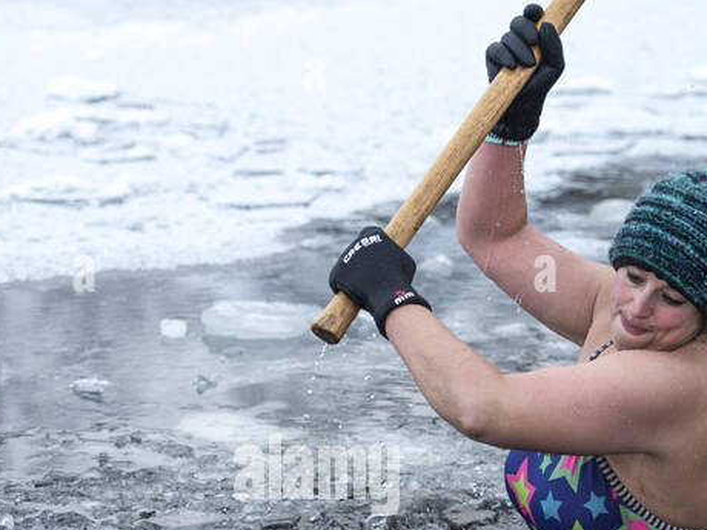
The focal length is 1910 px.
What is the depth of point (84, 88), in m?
7.941
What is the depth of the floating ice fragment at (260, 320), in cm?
557.8
